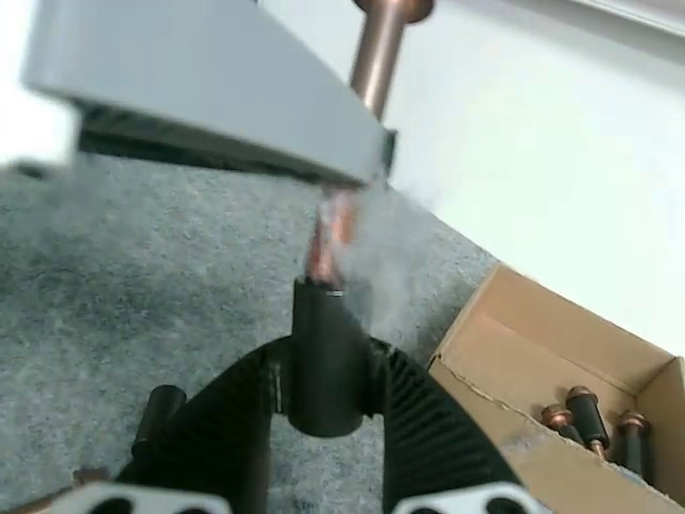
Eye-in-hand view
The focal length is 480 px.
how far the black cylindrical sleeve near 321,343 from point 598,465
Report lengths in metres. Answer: About 0.207 m.
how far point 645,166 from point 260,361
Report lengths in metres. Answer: About 0.415 m.
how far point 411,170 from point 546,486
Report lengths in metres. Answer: About 0.384 m.
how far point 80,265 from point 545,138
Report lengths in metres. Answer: About 0.405 m.
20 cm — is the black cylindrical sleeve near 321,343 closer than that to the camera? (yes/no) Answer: Yes.
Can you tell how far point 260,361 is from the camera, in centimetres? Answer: About 10.9 cm.
